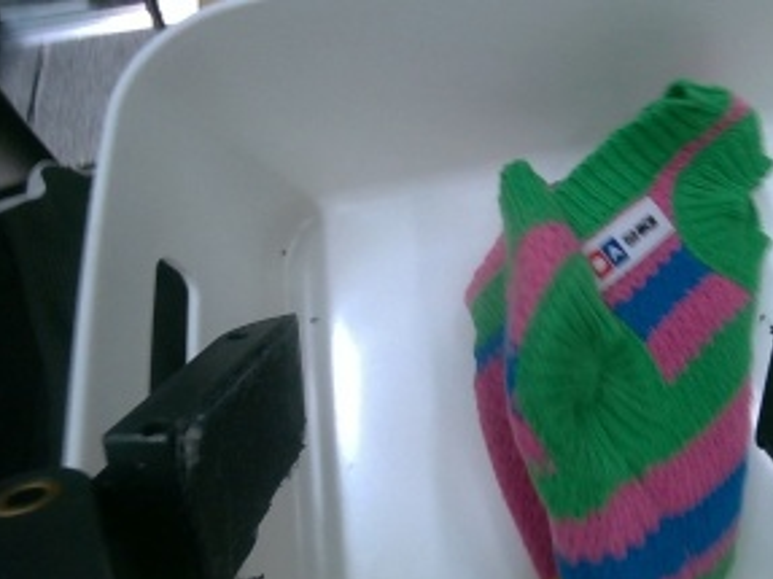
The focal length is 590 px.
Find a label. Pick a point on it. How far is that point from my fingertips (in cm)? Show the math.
Where the fingertips would meet: at (519, 356), depth ≈ 11.2 cm
Label: at (639, 230), depth ≈ 19.9 cm
Forward = object depth - fingertip depth = 19.9 - 11.2 = 8.7 cm
Right of the fingertips ≈ 4.8 cm
Down from the fingertips ≈ -3.8 cm
Distance = √(forward² + right² + down²) = √(8.7² + 4.8² + (-3.8)²) = 10.6 cm
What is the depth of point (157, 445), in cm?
6.2
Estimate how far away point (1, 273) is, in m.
0.265
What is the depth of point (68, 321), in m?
0.261
